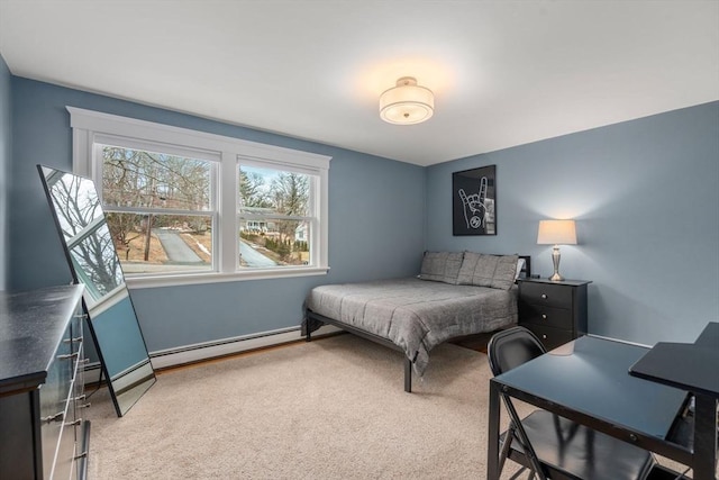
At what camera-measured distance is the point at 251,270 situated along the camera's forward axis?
357 centimetres

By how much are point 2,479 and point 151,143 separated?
116 inches

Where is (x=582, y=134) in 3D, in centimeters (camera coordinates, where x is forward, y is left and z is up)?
(358, -243, 115)

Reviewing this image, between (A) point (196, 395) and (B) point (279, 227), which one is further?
(B) point (279, 227)

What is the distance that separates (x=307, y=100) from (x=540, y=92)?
6.32 feet

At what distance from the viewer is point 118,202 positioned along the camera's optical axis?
288 centimetres

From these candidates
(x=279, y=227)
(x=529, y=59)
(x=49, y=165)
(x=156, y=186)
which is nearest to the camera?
(x=529, y=59)

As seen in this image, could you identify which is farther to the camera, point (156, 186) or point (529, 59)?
point (156, 186)

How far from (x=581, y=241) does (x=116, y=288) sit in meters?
4.48

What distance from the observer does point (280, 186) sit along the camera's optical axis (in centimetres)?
385

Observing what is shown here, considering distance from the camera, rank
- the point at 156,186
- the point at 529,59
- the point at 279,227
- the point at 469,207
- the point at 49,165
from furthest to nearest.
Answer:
1. the point at 469,207
2. the point at 279,227
3. the point at 156,186
4. the point at 49,165
5. the point at 529,59

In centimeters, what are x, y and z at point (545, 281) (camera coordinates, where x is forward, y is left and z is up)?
(349, -197, -44)

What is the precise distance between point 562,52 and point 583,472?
89.9 inches

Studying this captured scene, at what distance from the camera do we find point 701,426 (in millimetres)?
791

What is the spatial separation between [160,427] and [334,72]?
8.63 ft

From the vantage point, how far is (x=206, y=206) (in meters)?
3.34

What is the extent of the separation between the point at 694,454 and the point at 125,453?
2.43m

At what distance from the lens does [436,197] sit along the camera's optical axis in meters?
5.11

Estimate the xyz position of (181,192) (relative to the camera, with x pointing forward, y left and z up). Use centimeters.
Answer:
(321, 174, 46)

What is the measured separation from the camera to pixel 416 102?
232 centimetres

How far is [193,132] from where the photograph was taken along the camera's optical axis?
10.4ft

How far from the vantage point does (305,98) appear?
280 cm
